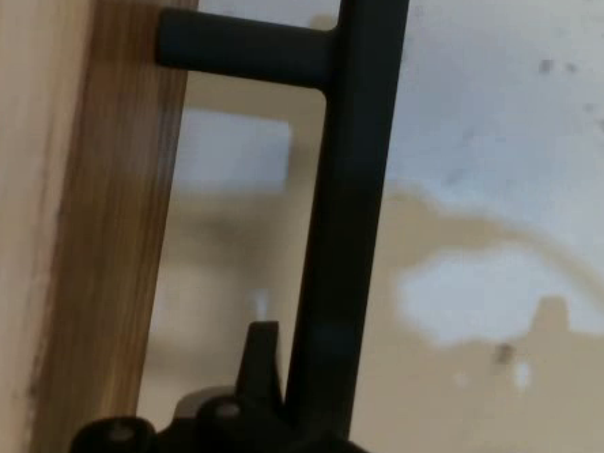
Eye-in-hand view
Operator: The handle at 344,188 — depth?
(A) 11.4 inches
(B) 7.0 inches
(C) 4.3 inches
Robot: B
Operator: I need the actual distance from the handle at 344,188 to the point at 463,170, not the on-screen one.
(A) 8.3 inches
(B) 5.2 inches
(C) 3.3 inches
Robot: C
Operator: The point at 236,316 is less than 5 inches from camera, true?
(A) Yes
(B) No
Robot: B
